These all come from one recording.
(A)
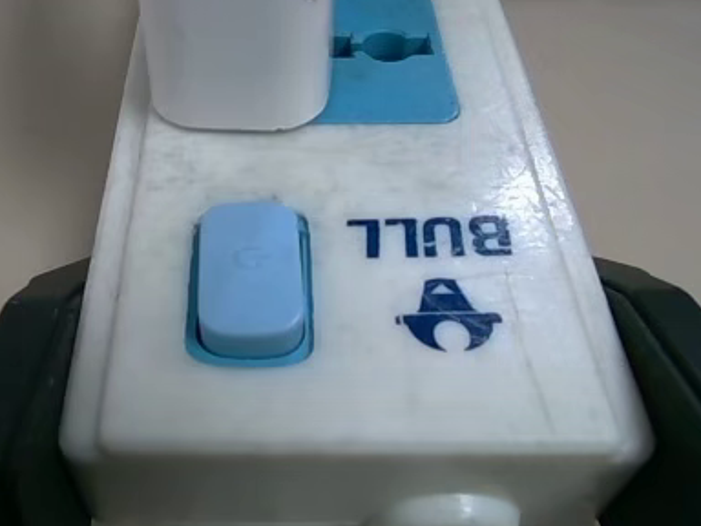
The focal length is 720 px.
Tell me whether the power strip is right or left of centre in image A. Right.
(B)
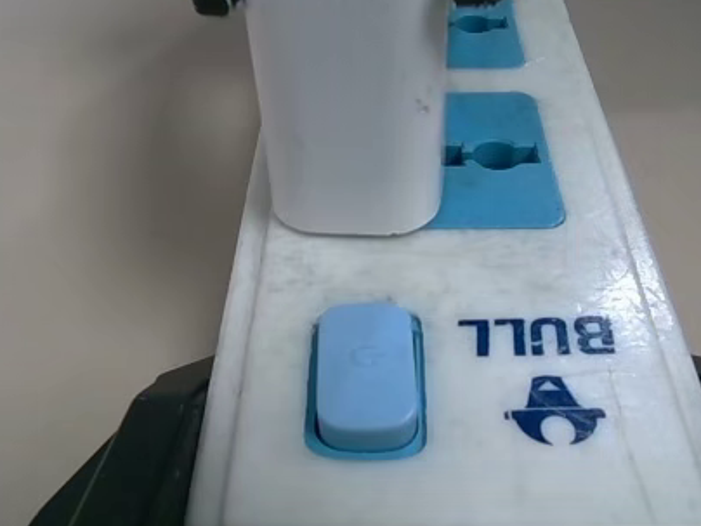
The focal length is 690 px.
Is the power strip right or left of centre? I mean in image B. Right.
